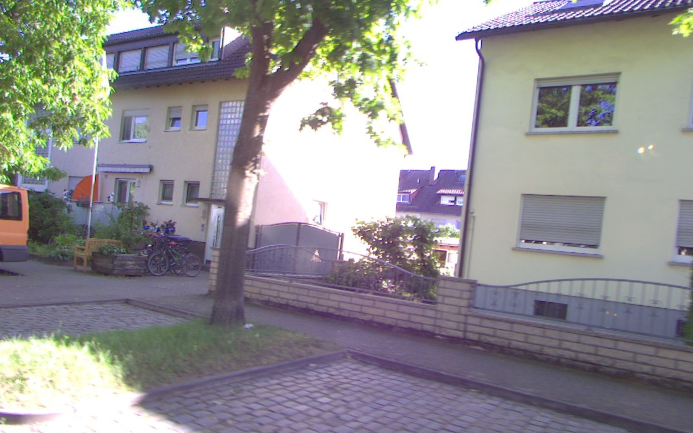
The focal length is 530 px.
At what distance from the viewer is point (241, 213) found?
7.16 metres

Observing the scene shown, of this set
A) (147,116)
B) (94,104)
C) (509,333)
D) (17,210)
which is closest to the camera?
(509,333)

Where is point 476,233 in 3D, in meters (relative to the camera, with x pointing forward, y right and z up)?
(13.72, 3.41, -0.43)

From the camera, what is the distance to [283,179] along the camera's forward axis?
19.3 meters

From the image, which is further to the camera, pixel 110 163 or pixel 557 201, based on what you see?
pixel 110 163

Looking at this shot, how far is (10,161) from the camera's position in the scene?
13873 mm

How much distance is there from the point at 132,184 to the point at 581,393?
20.4m

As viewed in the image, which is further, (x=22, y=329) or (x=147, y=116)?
(x=147, y=116)

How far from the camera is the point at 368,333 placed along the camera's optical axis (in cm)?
894

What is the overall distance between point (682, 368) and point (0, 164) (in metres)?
15.2

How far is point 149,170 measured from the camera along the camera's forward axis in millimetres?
21175

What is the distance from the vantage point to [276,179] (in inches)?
746

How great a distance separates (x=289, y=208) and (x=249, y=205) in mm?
12432

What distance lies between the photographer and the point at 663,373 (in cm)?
687

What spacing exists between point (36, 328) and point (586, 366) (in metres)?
7.76

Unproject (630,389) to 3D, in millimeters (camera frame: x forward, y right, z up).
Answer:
(6679, 3774, -2202)

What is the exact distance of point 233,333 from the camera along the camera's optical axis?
671cm

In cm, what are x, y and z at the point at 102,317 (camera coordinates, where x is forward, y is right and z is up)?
(859, -396, -158)

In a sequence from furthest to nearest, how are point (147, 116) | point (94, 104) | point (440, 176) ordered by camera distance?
point (440, 176) → point (147, 116) → point (94, 104)

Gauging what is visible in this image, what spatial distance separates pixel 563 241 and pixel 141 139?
56.8ft

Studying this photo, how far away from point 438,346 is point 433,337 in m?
0.43

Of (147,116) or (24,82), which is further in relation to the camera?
(147,116)

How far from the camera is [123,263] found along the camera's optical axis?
45.8 ft
